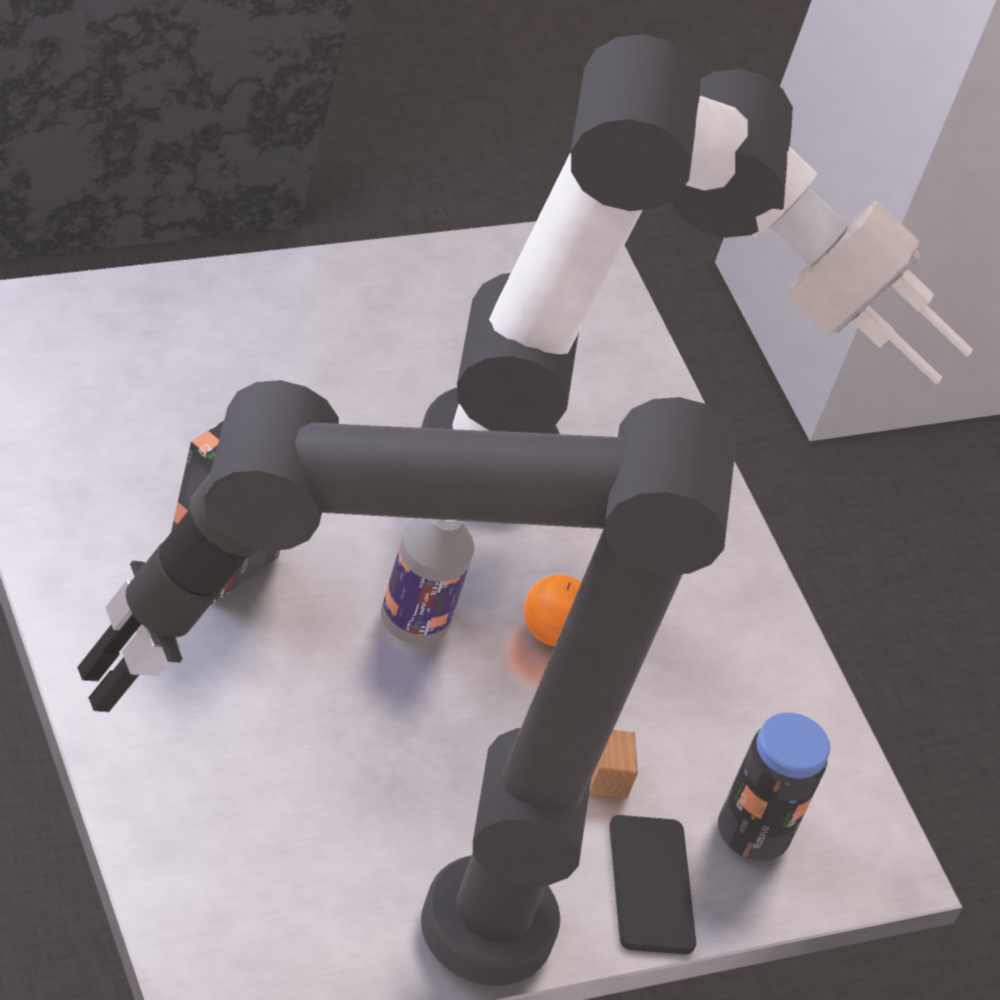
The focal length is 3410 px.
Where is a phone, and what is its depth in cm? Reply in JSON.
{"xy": [652, 884], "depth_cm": 306.8}
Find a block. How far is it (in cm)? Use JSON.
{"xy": [616, 766], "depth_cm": 310.4}
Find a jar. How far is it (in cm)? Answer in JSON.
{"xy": [774, 786], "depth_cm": 303.4}
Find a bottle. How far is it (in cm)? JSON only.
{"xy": [427, 580], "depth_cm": 313.4}
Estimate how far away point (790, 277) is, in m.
4.695
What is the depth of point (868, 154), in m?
4.450
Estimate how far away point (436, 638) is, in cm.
320.6
